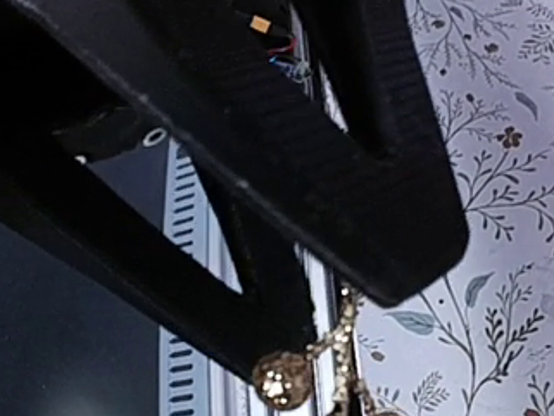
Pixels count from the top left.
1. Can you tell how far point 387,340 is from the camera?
36.4 centimetres
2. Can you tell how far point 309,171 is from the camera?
6.2 centimetres
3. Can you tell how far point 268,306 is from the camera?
10.1 centimetres
